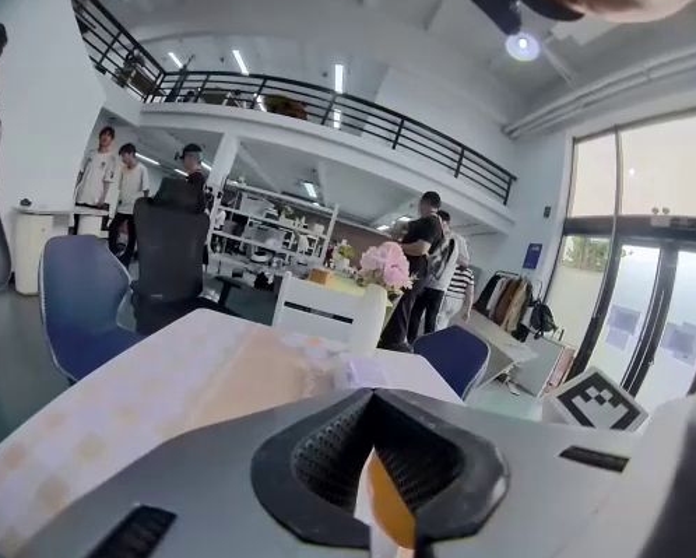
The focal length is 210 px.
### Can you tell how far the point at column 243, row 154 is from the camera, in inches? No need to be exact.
~146 inches

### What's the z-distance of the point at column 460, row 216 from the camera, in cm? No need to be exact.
~367 centimetres

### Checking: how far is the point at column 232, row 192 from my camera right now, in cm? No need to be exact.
~324 centimetres

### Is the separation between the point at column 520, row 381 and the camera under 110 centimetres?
no

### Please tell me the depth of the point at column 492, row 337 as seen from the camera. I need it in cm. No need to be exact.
~203 centimetres

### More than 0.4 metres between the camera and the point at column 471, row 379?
yes

